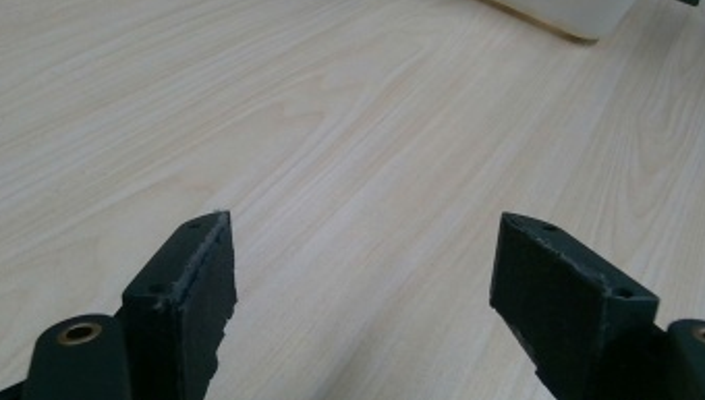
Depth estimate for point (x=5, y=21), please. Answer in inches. 10.2
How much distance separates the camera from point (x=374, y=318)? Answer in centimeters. 17.7
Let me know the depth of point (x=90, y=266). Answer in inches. 6.6
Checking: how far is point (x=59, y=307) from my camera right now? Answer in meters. 0.155
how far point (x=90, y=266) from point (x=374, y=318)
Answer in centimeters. 11.2
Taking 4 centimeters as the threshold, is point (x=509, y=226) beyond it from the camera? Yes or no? yes
